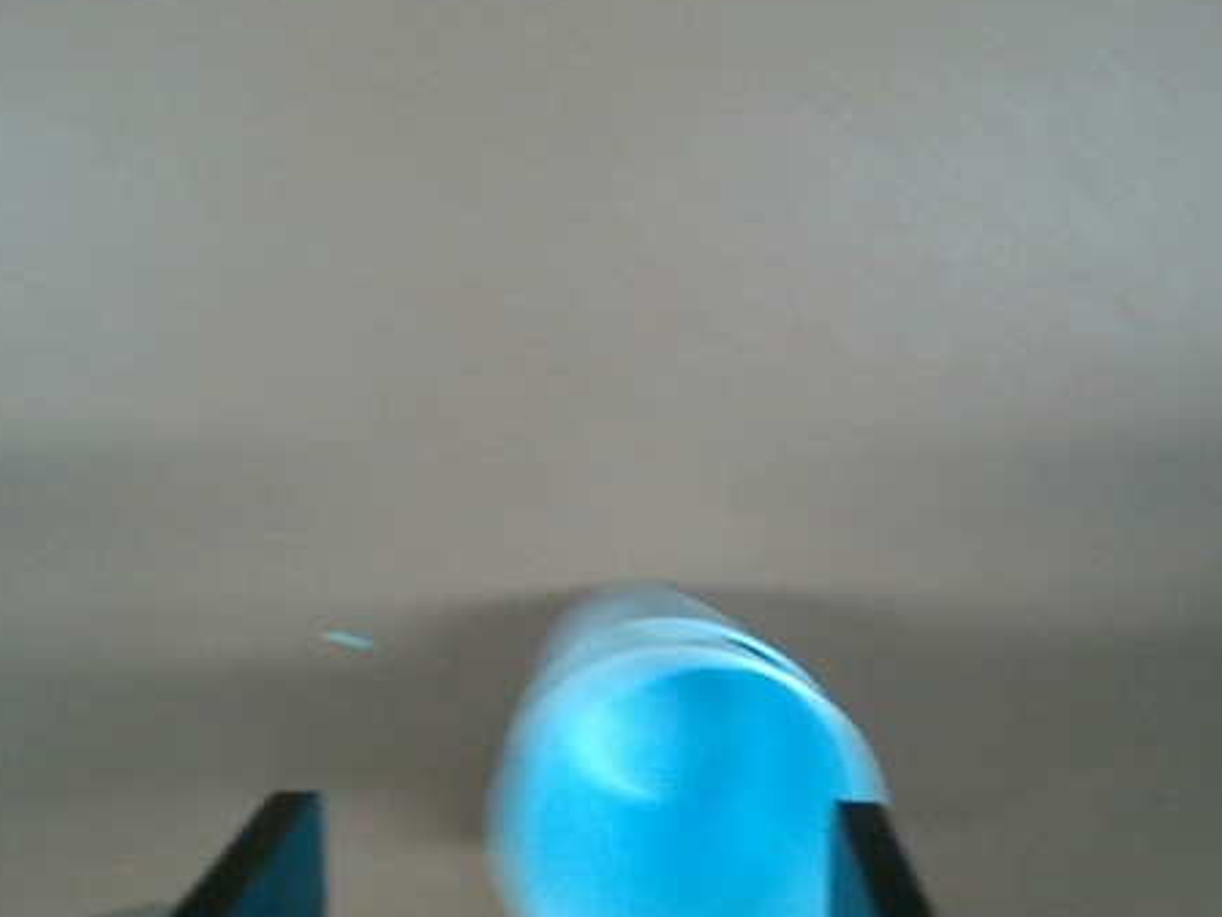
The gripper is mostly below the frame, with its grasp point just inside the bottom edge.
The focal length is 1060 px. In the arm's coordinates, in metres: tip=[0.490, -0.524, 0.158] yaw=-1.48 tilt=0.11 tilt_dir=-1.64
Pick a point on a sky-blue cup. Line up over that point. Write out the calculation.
Sky-blue cup: pixel (679, 763)
Spot straight below the gripper: (553, 623)
Error right in the image: about 0.035 m
Error up in the image: about -0.040 m
Image right, in the arm's axes = (cos(yaw), sin(yaw)) = (cos(-1.48), sin(-1.48)) = (0.091, -0.996)
Image up, in the arm's axes = (-sin(yaw), cos(yaw)) = (0.996, 0.091)
Move = error right * image right + error up * image up = 0.035 * (0.091, -0.996) + (-0.040) * (0.996, 0.091) = (-0.037, -0.038) m
New position = tip + move = (0.490, -0.524) + (-0.037, -0.038) = (0.453, -0.562) m
Length of the move = sqrt((-0.037)^2 + (-0.038)^2) = 0.053 m
Lined up before the move (within 0.02 m)? 0.053 >= 0.02, so no
